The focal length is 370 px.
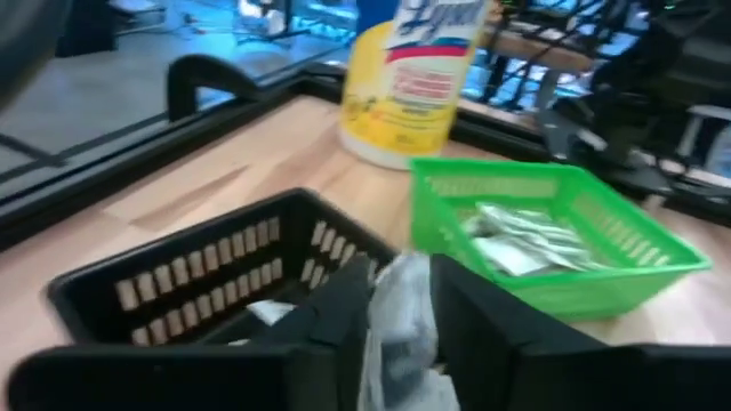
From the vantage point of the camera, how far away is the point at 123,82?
7.993 ft

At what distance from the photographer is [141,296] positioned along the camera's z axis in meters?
0.15

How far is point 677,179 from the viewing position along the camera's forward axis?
42.5cm

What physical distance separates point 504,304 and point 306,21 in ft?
14.88

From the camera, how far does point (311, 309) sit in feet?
0.23

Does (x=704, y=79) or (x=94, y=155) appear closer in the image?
(x=94, y=155)

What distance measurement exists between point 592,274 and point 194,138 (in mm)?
303

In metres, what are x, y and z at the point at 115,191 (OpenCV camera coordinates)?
(-0.172, -0.012, 0.250)

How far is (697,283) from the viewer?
0.30 meters

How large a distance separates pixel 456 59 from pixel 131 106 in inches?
95.34

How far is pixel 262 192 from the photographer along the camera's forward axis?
0.28 metres

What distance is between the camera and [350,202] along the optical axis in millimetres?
295

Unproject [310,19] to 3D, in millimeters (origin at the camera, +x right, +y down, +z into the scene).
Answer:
(-633, -2073, 4033)

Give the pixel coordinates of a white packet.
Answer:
[395, 331]

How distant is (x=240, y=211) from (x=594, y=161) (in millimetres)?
388

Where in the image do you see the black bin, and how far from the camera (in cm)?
(183, 274), 15.9 cm

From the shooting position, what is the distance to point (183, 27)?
3.67 meters

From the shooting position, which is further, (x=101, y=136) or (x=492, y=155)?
(x=101, y=136)

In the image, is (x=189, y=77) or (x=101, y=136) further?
(x=101, y=136)
